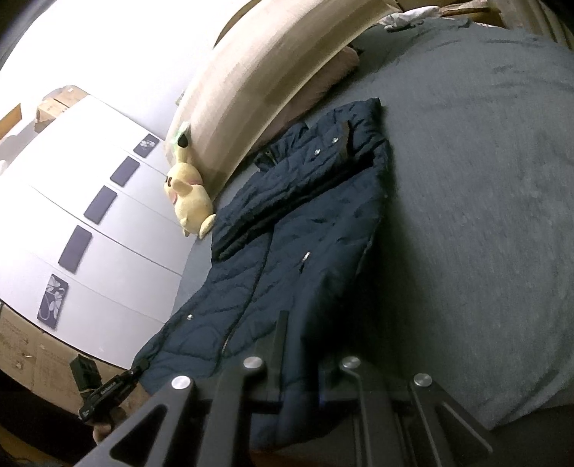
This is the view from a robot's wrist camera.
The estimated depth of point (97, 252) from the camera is 119cm.
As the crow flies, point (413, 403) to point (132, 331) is 163cm.
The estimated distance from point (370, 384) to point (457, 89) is 44cm.
